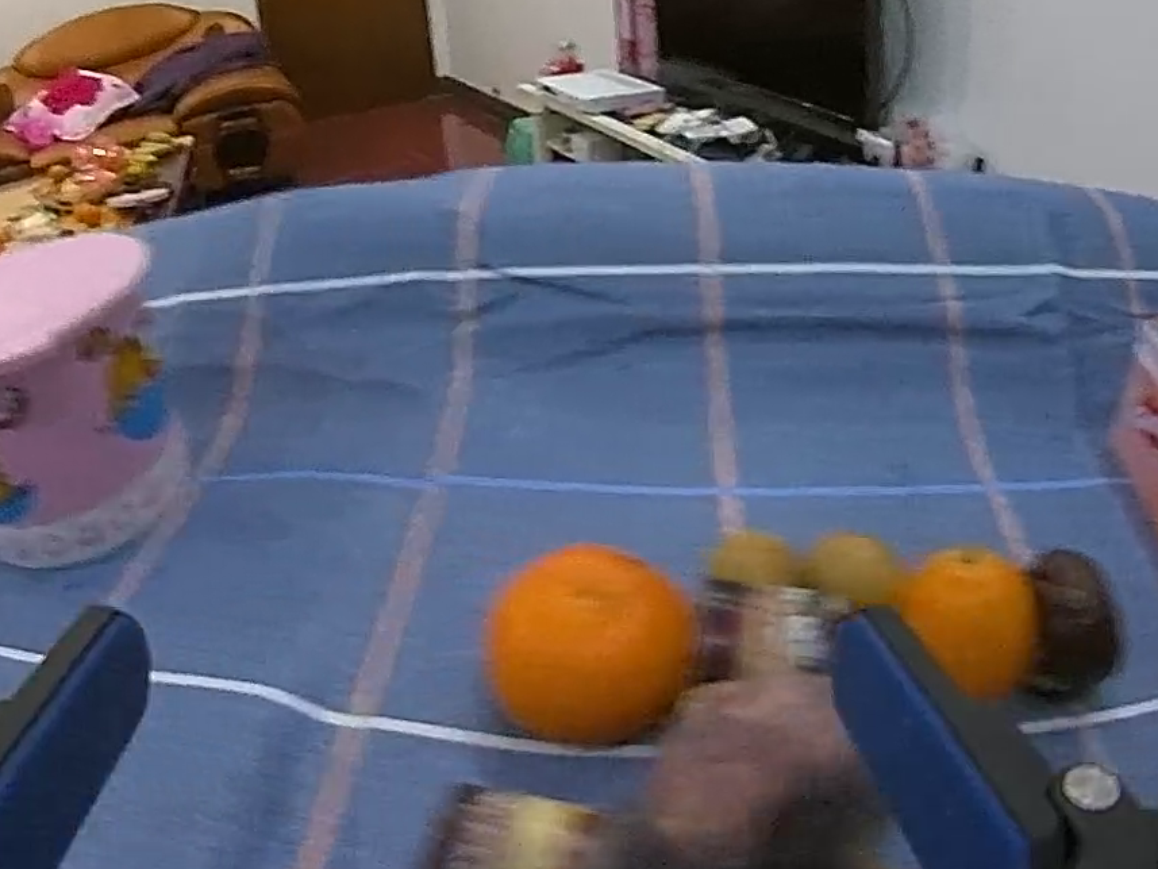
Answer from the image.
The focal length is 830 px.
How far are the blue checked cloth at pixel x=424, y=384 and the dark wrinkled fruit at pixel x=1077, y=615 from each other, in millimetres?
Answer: About 225 millimetres.
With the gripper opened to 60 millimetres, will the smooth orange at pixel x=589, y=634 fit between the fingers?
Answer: Yes.
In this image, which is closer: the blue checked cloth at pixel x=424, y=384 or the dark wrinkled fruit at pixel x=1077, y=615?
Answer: The dark wrinkled fruit.
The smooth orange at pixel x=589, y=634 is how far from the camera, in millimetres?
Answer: About 165 millimetres.
